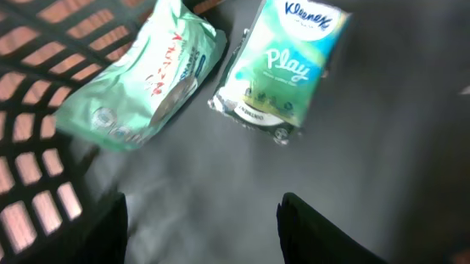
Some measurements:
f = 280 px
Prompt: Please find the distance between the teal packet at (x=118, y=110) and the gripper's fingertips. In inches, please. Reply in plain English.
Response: The fingertips are 4.0in from the teal packet at (x=118, y=110).

